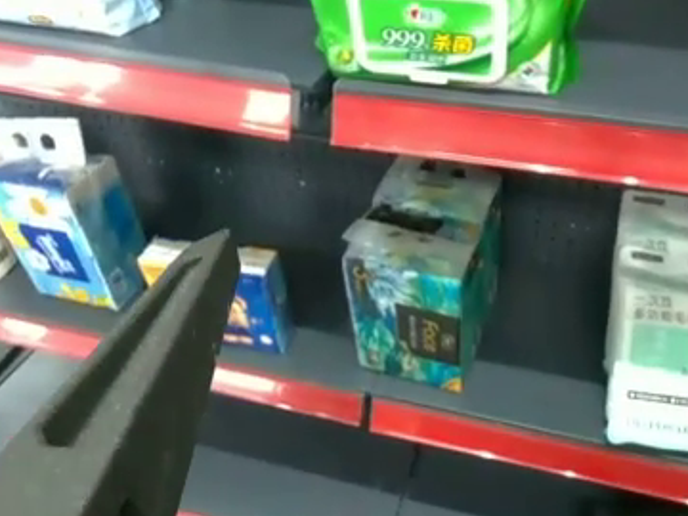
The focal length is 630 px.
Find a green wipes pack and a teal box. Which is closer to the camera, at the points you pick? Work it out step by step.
Green wipes pack: at (448, 8), depth ≈ 42.7 cm
Teal box: at (62, 207), depth ≈ 71.9 cm
Comparison: 42.7 < 71.9
Answer: green wipes pack
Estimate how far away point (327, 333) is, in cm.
80.1
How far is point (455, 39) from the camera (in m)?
0.441
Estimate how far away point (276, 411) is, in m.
1.105
